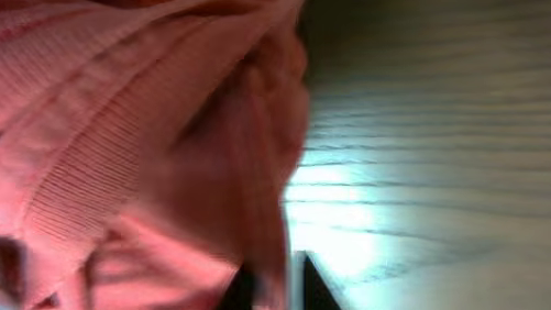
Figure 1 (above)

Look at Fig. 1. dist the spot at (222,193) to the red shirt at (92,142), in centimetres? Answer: Somewhere around 3.2 cm.
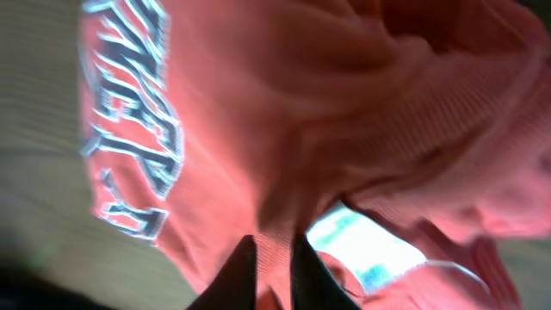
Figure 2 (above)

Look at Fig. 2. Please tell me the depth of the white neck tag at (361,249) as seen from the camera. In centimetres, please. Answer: About 13.2 cm.
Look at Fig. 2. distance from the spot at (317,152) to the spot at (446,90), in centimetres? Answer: I'd say 5.4 cm.
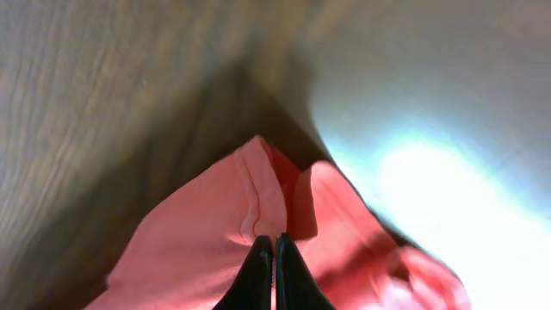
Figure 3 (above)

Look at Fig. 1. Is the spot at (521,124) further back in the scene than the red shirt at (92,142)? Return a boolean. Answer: true
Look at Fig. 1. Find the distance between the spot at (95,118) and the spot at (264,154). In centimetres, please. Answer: I get 4.0 cm.
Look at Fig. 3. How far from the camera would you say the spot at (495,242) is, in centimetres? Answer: Around 18.6 cm.
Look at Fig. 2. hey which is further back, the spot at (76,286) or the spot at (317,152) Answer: The spot at (76,286) is the more distant one.
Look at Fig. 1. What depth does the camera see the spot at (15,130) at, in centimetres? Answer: I'd estimate 7.3 cm.
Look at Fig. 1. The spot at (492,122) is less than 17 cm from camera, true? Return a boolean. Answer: true
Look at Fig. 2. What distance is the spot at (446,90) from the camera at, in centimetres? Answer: About 10.4 cm from the camera.
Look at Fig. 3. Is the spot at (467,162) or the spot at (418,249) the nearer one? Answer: The nearer one is the spot at (467,162).
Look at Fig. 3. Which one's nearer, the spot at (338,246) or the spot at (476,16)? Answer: The spot at (476,16).
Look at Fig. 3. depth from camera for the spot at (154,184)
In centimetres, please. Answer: About 21.2 cm.
